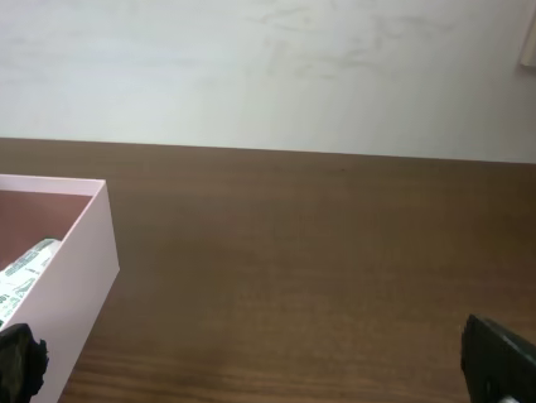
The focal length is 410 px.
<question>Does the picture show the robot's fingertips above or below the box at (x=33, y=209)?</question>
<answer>below</answer>
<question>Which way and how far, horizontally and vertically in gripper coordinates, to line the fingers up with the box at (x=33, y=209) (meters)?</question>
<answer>left by 0.169 metres; down by 0.081 metres</answer>
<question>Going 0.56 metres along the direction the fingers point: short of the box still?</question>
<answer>no</answer>
